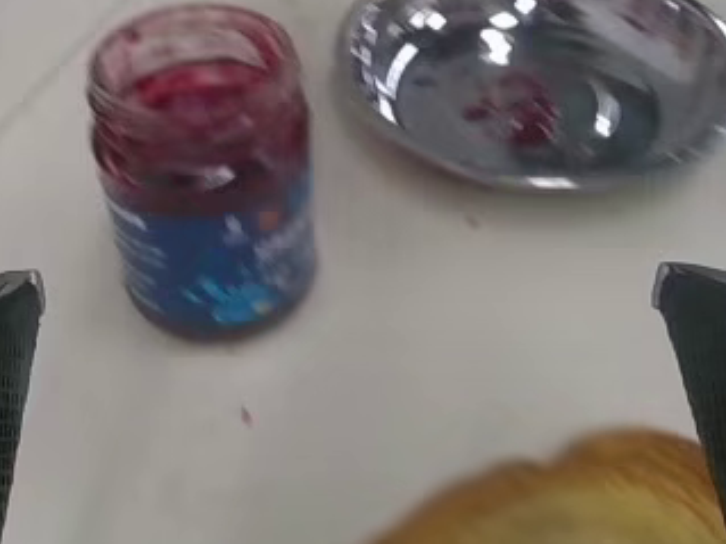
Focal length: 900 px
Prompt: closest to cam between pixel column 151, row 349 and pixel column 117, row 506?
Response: pixel column 117, row 506

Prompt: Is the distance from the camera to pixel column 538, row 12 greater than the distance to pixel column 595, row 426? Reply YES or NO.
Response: YES

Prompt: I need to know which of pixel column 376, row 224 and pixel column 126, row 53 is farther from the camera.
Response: pixel column 376, row 224

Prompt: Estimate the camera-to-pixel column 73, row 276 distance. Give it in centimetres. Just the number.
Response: 27.1

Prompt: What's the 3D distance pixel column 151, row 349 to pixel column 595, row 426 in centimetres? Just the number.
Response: 12.2

